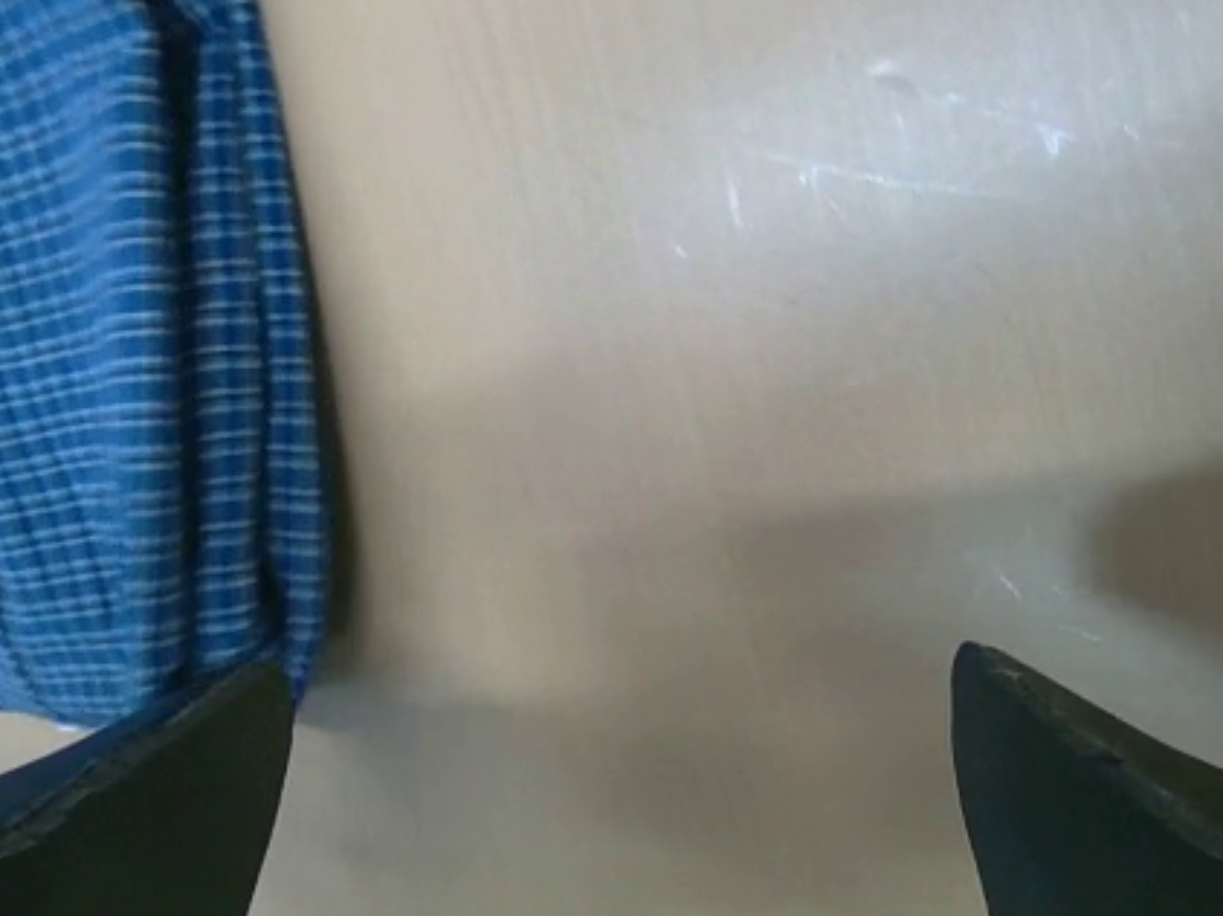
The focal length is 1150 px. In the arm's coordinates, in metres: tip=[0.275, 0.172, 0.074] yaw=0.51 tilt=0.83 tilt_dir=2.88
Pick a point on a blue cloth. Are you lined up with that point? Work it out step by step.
Blue cloth: at (18, 256)
Where the gripper would land if lowered straight down: (839, 555)
Error right in the image ~ -0.178 m
Error up in the image ~ 0.045 m
Image right, in the arm's axes = (cos(yaw), sin(yaw)) = (cos(0.51), sin(0.51)) = (0.873, 0.488)
Image up, in the arm's axes = (-sin(yaw), cos(yaw)) = (-0.488, 0.873)
Move = error right * image right + error up * image up = -0.178 * (0.873, 0.488) + 0.045 * (-0.488, 0.873) = (-0.177, -0.048) m
Goal = tip + move = (0.275, 0.172) + (-0.177, -0.048) = (0.098, 0.124) m
Length of the move = sqrt((-0.177)**2 + (-0.048)**2) = 0.183 m
Lined up (within 0.02 m)? 0.183 >= 0.02, so no
